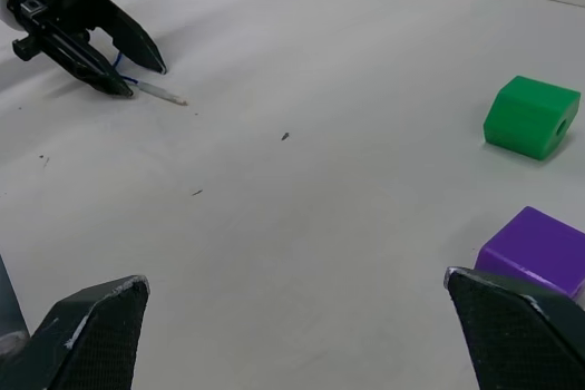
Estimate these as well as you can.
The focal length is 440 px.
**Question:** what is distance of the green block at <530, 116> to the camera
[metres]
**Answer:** Somewhere near 0.190 metres.

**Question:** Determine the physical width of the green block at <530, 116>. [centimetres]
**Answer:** Best guess: 3.5 centimetres.

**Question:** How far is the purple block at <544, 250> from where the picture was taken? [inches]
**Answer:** Close to 5.5 inches.

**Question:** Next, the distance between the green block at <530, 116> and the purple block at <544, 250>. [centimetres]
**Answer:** About 8.3 centimetres.

